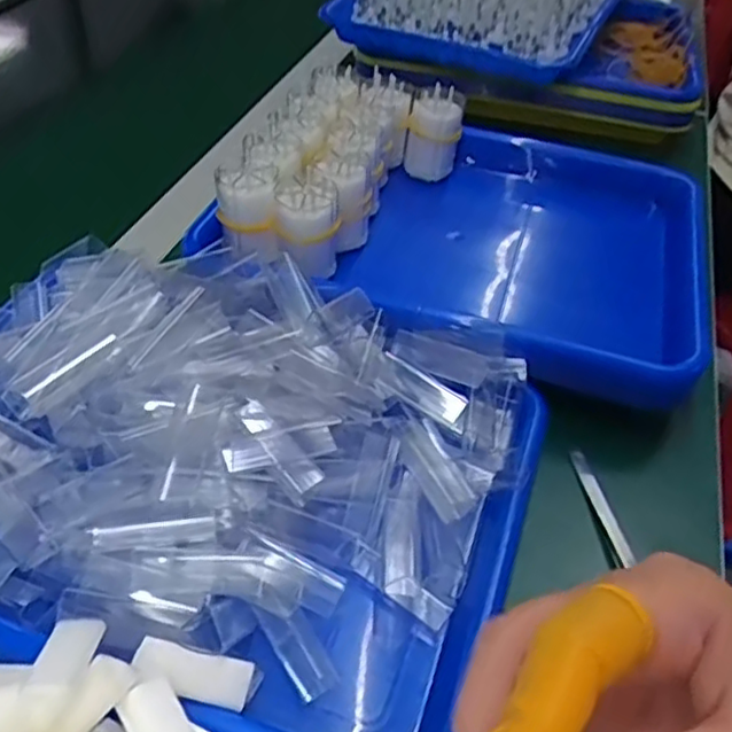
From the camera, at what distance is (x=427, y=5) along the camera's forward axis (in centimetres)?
74.9

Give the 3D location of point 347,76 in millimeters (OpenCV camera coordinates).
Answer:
(-16, -237, 604)

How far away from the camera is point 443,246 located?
0.559 metres

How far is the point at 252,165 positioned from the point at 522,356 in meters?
0.213

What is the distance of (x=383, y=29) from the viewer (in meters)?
0.736

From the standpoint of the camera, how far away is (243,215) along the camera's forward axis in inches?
18.74

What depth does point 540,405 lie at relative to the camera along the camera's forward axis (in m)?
0.431

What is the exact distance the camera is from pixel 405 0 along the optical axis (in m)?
0.754

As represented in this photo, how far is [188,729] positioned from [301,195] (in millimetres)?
307

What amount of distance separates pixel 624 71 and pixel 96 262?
668 mm

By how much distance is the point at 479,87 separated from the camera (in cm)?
76.6

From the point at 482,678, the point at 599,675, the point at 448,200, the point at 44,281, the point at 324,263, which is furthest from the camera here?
the point at 448,200

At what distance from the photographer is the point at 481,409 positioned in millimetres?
435

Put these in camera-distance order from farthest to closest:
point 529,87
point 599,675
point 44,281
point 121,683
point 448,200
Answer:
point 529,87 > point 448,200 > point 44,281 > point 121,683 > point 599,675

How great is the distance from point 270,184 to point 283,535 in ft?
0.767

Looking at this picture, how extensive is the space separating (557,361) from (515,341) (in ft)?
0.089

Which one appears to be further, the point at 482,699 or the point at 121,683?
the point at 121,683

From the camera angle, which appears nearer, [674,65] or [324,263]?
[324,263]

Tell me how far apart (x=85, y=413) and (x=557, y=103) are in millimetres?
570

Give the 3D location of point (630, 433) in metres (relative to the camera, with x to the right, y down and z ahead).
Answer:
(0.159, 0.040, 0.444)

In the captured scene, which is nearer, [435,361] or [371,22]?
[435,361]

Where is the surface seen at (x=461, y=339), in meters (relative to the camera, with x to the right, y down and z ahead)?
(0.057, -0.016, 0.440)

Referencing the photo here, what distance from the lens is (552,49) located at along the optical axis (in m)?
0.742
